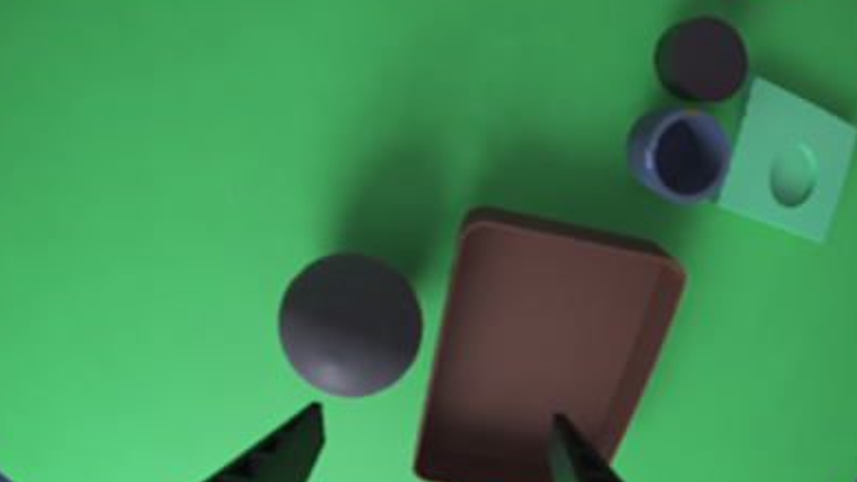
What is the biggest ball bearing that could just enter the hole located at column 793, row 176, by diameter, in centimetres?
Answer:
3.0 centimeters
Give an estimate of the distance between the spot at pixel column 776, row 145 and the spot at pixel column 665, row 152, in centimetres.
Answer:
5.6 centimeters
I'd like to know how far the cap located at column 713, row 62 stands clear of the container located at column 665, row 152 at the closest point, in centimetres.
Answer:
0.5 centimeters
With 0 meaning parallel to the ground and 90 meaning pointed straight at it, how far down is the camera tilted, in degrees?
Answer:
72 deg
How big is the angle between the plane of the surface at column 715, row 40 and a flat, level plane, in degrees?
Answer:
0 deg
